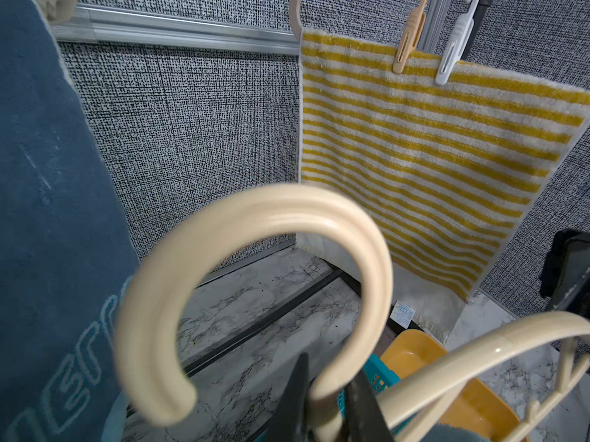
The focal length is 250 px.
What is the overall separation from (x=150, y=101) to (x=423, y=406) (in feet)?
1.617

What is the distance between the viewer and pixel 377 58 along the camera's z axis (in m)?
0.285

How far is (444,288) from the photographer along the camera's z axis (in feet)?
1.186

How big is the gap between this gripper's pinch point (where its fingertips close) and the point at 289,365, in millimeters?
438

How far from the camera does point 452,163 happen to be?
0.909ft

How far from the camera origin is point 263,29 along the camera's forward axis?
42.8 centimetres

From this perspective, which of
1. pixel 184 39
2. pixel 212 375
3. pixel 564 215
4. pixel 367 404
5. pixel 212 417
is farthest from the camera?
pixel 564 215

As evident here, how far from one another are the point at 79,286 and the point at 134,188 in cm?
30.3

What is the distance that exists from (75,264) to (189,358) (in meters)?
0.343

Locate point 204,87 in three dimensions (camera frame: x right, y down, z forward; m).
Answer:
(-0.149, -0.211, 0.442)

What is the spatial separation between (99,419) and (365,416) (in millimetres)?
273

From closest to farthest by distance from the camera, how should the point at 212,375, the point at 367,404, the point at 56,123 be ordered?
the point at 367,404, the point at 56,123, the point at 212,375

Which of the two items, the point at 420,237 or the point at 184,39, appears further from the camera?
the point at 184,39

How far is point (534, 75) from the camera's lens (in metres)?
0.483

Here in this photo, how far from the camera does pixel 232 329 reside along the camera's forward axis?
521 millimetres

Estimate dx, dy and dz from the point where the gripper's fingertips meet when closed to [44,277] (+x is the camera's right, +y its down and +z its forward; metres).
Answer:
(-0.177, -0.016, 0.093)

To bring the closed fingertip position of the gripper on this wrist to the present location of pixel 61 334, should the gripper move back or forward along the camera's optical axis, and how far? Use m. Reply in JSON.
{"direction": "forward", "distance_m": 0.102}

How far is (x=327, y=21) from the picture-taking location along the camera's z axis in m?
0.498

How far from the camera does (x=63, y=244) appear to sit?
0.649 feet

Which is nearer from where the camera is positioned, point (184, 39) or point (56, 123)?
point (56, 123)

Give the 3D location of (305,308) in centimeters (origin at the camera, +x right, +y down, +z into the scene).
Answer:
(2.9, 19.0, 56.7)

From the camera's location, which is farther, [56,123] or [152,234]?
[152,234]

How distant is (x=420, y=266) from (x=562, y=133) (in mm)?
227

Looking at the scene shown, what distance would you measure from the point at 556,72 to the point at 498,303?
1.826 ft

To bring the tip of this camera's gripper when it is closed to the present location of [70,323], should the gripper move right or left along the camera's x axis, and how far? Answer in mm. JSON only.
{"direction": "left", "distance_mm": 176}

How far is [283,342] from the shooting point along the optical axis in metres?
0.508

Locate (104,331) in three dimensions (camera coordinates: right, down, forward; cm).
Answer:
(-16.4, 9.1, 23.5)
